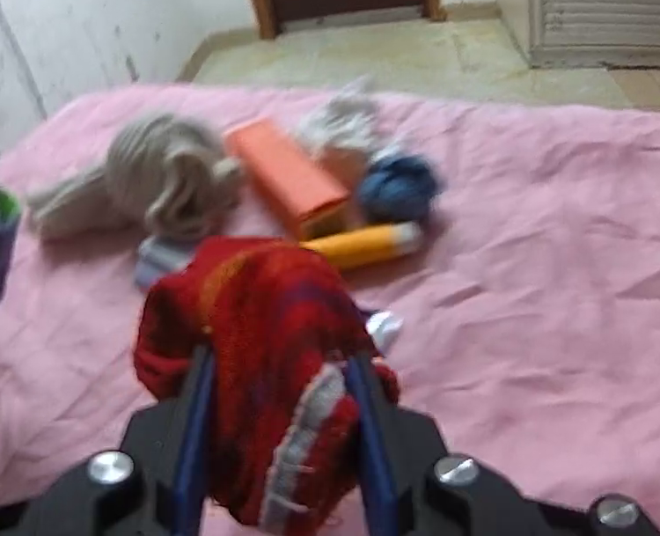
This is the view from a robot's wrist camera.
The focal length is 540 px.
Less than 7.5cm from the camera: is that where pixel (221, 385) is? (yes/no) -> No
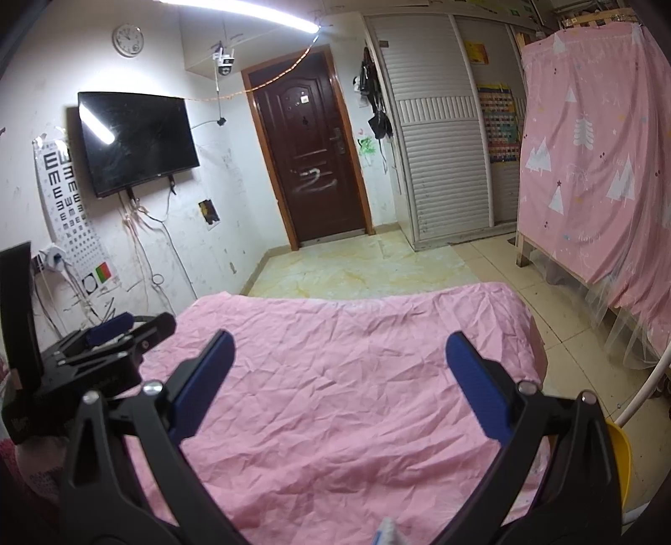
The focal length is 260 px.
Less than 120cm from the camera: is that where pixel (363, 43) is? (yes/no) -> No
